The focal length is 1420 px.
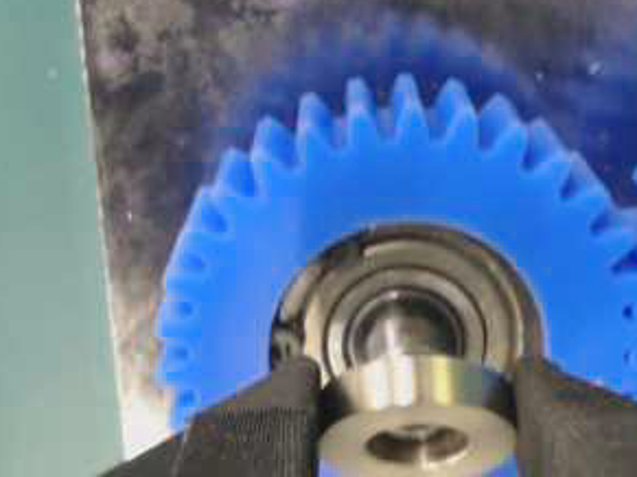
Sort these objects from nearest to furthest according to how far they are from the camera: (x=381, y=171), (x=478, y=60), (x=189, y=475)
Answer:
(x=189, y=475), (x=381, y=171), (x=478, y=60)

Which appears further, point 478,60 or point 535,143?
point 478,60

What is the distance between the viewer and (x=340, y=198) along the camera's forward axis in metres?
0.171

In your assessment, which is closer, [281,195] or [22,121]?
[281,195]

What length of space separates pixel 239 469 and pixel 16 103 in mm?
131

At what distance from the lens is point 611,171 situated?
21.1 centimetres

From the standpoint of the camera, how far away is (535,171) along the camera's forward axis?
0.558 feet

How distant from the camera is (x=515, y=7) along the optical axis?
20.4 centimetres

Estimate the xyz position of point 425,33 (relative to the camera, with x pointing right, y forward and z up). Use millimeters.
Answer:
(15, 206, 29)

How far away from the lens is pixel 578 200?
0.171m

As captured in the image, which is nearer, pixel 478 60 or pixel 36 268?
pixel 478 60

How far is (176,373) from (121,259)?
0.041m

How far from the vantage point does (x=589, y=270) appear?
17.4 centimetres

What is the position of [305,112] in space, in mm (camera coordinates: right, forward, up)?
(-2, 175, 15)

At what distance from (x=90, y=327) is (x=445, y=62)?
81mm

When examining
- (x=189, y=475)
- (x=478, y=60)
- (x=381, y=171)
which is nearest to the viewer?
(x=189, y=475)

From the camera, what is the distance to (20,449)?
0.253 meters

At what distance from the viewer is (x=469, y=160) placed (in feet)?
0.556

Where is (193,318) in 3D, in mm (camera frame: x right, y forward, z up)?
(-15, 176, -10)

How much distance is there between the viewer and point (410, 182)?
171mm

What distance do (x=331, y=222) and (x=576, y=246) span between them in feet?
0.098

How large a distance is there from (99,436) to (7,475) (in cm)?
1.9
